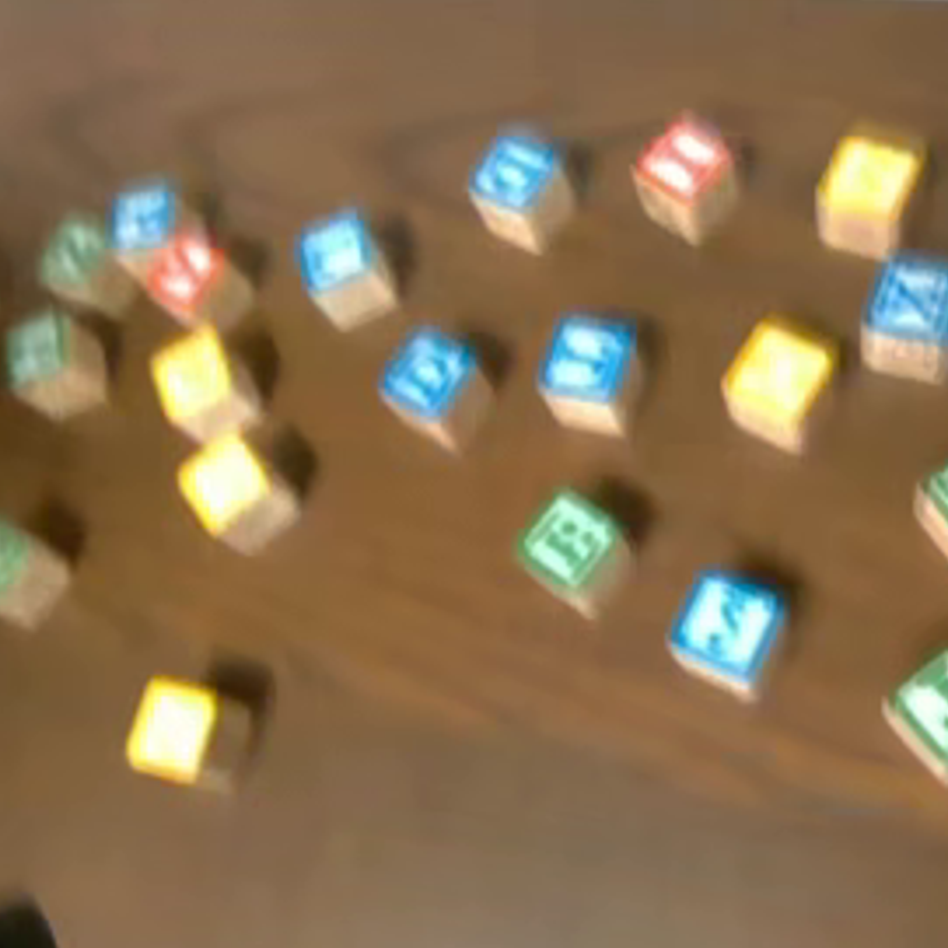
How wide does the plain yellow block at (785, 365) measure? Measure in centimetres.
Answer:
3.3 cm
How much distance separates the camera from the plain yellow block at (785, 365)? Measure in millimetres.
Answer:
417 mm
